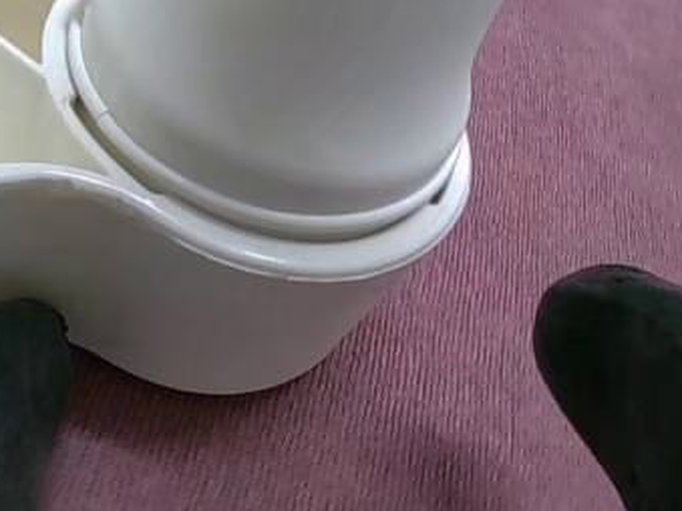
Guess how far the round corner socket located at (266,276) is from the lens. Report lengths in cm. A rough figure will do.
8
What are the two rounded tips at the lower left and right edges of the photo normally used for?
They are gripper fingers, used for grasping and holding objects.
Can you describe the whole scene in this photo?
A white, smooth-looking piece with a rounded corner rests on a pinkish-purple ribbed surface, and a thick white upright part sits in that corner. Two dark gripper fingertips reach in from the lower left and the right.
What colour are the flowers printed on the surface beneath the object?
There are no flowers printed on it; the surface is plain with a ribbed texture.
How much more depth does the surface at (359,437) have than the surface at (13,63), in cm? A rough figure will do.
3
